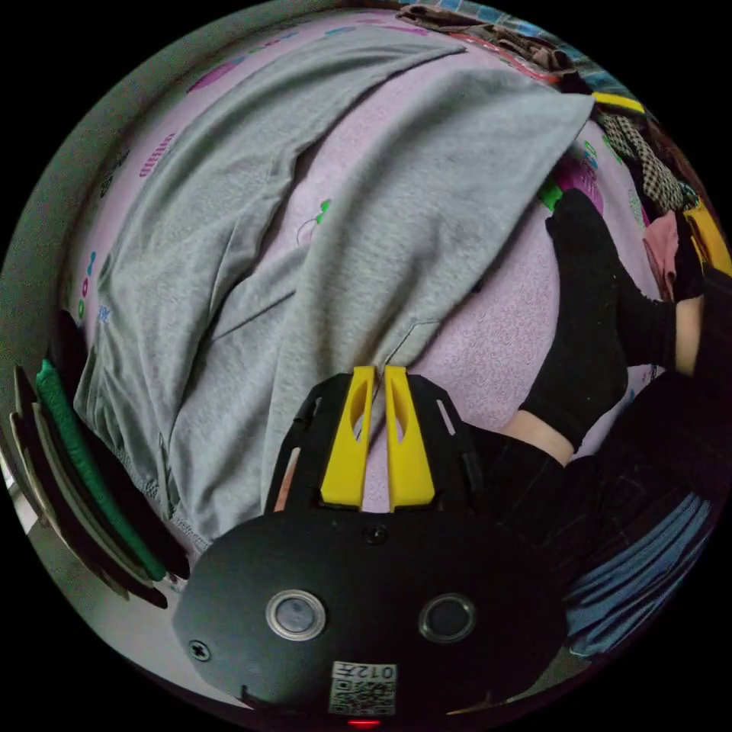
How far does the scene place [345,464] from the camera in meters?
0.07

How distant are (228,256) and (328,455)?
0.20 metres

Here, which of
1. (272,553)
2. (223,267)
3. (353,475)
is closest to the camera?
(272,553)

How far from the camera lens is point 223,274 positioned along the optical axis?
0.536ft

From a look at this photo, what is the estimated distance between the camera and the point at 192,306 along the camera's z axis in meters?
0.16

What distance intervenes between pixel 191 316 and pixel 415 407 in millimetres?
218

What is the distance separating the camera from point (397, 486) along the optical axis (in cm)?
6.5

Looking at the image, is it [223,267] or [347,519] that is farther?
[223,267]

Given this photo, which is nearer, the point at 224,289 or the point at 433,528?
the point at 433,528

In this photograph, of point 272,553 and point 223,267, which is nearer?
point 272,553

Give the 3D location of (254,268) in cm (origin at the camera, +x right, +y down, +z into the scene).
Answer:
(-11.2, -10.2, 18.0)

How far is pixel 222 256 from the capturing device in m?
0.16

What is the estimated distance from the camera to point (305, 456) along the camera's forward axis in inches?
2.88

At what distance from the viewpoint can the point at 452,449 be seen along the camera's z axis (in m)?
0.08

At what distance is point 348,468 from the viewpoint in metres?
0.07

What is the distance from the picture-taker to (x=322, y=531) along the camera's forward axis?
0.05 meters

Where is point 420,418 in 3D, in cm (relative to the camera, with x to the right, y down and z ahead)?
(2.2, 1.9, 8.9)

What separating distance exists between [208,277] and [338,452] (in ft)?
0.68

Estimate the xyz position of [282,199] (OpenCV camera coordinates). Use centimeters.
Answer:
(-8.5, -17.0, 16.1)

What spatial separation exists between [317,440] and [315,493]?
0.84 inches

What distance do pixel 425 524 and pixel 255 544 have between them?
0.05m

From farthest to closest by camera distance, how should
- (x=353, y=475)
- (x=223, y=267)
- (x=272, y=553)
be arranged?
(x=223, y=267) > (x=353, y=475) > (x=272, y=553)

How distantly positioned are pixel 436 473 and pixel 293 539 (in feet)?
0.17
